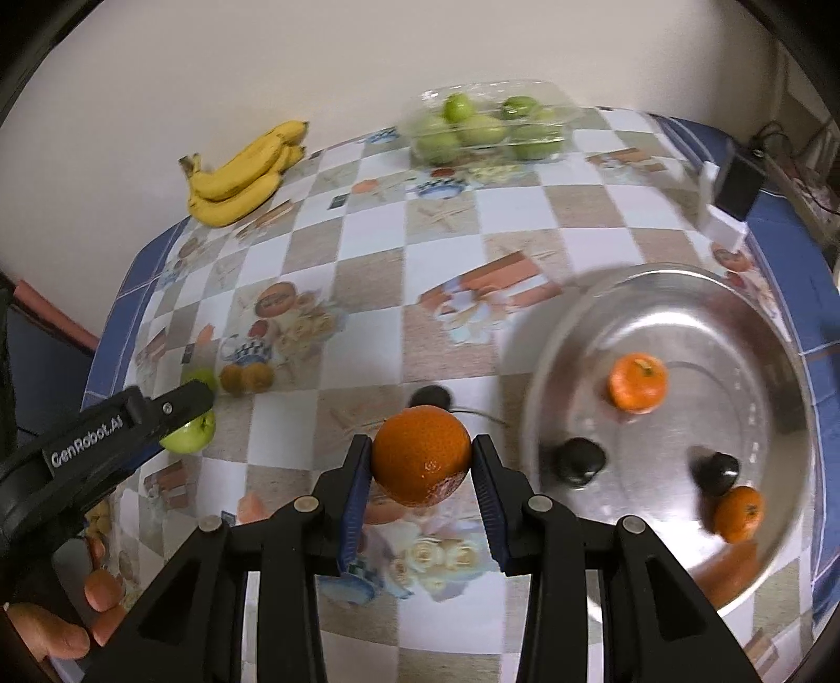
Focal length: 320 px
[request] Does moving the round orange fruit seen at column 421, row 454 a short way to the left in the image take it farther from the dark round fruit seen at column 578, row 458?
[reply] yes
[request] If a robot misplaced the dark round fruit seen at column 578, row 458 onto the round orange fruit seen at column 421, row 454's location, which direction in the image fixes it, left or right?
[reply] right
